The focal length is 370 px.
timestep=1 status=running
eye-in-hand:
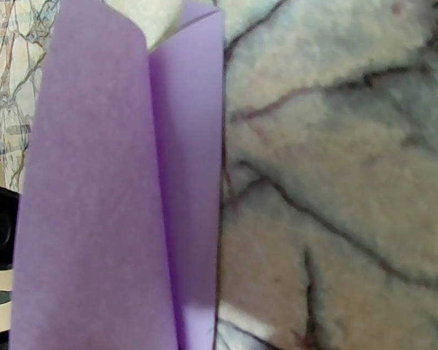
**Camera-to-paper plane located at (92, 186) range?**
Looks like 8.8 cm.

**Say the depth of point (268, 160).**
Roughly 8.5 cm from the viewpoint.

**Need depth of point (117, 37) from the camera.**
9.3 cm, roughly.

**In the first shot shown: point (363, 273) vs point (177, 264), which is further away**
It would be point (177, 264).

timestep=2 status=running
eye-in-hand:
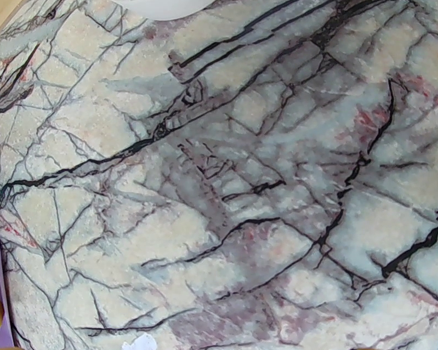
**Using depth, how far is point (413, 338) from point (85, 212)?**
I'd say 23.7 cm.

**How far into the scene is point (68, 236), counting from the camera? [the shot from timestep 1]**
I'd say 8.2 cm.

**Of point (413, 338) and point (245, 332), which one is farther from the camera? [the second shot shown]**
The more distant is point (245, 332).

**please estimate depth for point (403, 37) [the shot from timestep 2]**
About 15.9 cm.

